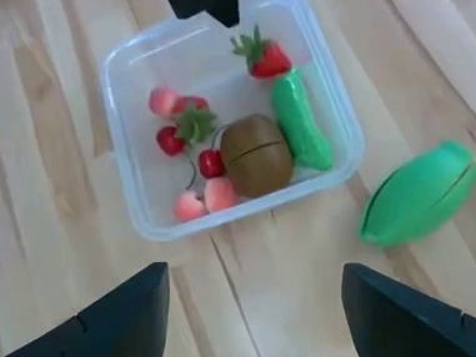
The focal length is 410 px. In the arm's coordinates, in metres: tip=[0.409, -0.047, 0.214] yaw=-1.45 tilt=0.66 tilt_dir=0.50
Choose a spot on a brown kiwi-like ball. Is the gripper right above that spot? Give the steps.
Brown kiwi-like ball: at (256, 151)
Going straight down, the gripper lands at: (319, 300)
Offset right in the picture ≈ -0.036 m
Offset up in the picture ≈ 0.106 m
Picture right, in the arm's axes = (cos(yaw), sin(yaw)) = (cos(-1.45), sin(-1.45)) = (0.121, -0.993)
Picture up, in the arm's axes = (-sin(yaw), cos(yaw)) = (0.993, 0.121)
Move = offset right · picture right + offset up · picture up = -0.036 · (0.121, -0.993) + 0.106 · (0.993, 0.121) = (0.101, 0.049) m
Target = tip + move = (0.409, -0.047) + (0.101, 0.049) = (0.510, 0.002) m
Length of the move = √(0.101² + 0.049²) = 0.112 m
Lined up (within 0.02 m)? 0.112 ≥ 0.02, so no
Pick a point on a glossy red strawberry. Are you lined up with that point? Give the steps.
Glossy red strawberry: at (267, 60)
Going straight down, the gripper lands at: (319, 300)
Offset right in the picture ≈ -0.029 m
Offset up in the picture ≈ 0.194 m
Picture right, in the arm's axes = (cos(yaw), sin(yaw)) = (cos(-1.45), sin(-1.45)) = (0.121, -0.993)
Picture up, in the arm's axes = (-sin(yaw), cos(yaw)) = (0.993, 0.121)
Move = offset right · picture right + offset up · picture up = -0.029 · (0.121, -0.993) + 0.194 · (0.993, 0.121) = (0.189, 0.052) m
Target = tip + move = (0.409, -0.047) + (0.189, 0.052) = (0.598, 0.005) m
Length of the move = √(0.189² + 0.052²) = 0.196 m
Lined up (within 0.02 m)? 0.196 ≥ 0.02, so no
